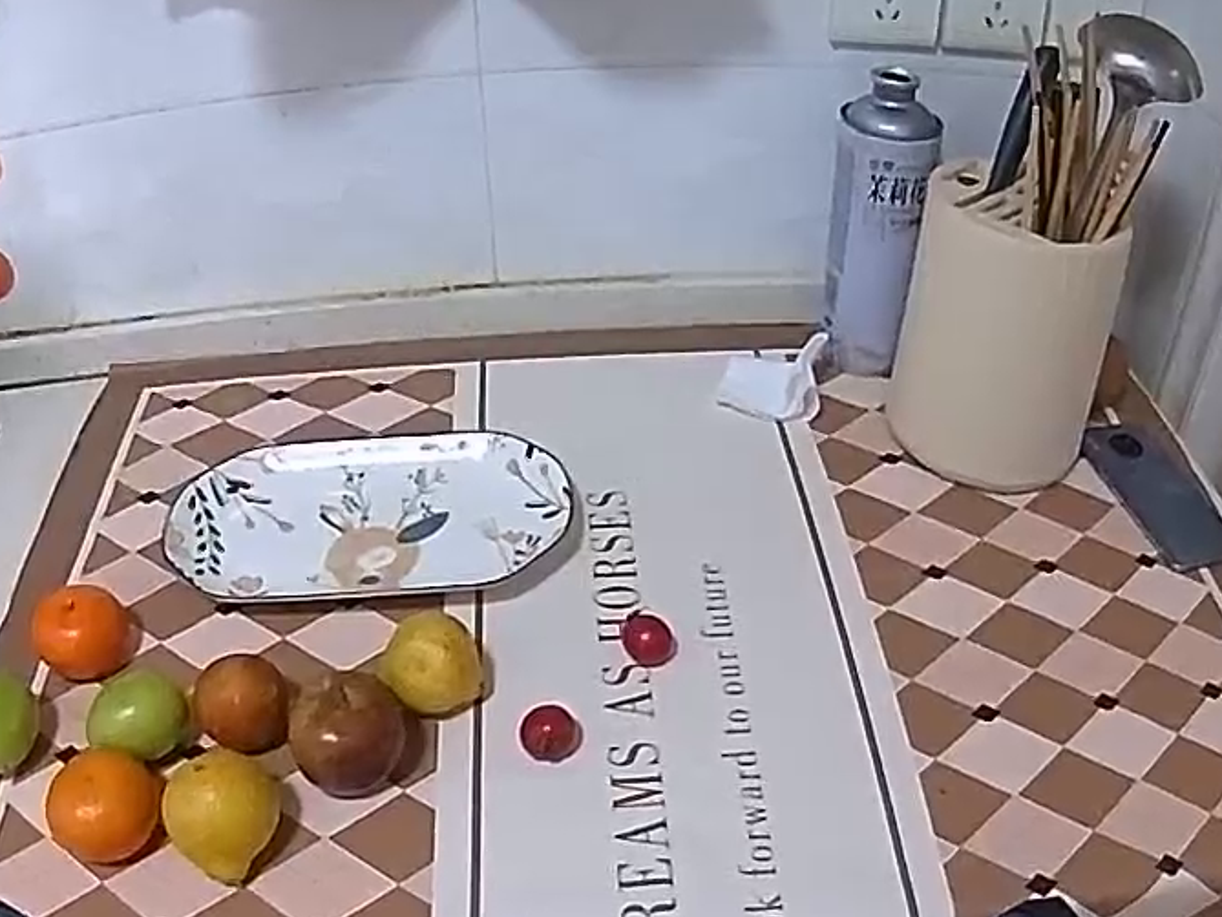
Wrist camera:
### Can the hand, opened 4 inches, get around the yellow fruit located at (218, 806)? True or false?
true

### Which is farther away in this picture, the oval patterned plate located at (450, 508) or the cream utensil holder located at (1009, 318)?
the oval patterned plate

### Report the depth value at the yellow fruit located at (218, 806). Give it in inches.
22.1 inches

